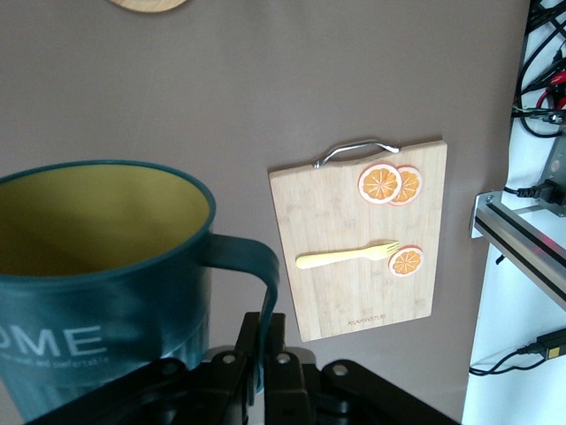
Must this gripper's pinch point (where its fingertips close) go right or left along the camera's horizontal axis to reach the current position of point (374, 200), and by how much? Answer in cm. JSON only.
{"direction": "right", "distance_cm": 13.2}

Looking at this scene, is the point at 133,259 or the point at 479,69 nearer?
the point at 133,259

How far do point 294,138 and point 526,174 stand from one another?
366mm

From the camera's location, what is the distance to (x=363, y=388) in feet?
0.336

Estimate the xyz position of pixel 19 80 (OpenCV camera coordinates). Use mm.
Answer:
(-287, -146, 366)

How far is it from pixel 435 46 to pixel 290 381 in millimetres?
423

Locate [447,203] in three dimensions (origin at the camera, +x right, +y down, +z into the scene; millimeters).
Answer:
(242, -20, 512)

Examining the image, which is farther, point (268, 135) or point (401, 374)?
point (401, 374)

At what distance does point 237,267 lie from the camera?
117 millimetres

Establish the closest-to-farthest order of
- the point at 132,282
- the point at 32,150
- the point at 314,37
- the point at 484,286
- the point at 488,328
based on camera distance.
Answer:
the point at 132,282 → the point at 314,37 → the point at 32,150 → the point at 484,286 → the point at 488,328

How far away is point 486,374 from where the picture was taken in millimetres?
764

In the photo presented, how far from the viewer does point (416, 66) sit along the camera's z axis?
408mm

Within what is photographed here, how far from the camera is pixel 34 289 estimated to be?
84 millimetres

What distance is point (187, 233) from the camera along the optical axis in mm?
150

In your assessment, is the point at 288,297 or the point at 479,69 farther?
the point at 288,297

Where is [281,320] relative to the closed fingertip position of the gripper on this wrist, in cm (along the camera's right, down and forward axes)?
(0.9, -1.5, -1.0)

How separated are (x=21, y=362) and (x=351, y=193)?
1.350ft

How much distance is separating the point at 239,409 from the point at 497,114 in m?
0.492

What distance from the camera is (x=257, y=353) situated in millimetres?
140

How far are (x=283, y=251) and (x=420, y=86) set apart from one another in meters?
0.288

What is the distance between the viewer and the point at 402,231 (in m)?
0.512

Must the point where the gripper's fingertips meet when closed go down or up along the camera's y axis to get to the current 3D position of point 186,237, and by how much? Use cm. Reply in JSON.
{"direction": "up", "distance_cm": 5.3}

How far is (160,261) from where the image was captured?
0.098 meters

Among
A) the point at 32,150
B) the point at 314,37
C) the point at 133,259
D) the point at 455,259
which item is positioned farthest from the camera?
the point at 455,259

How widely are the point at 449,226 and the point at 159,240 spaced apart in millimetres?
490

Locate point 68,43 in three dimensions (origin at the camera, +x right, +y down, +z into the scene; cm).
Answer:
(-22.7, -18.0, 35.5)

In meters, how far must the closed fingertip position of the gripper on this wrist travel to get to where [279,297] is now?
0.414
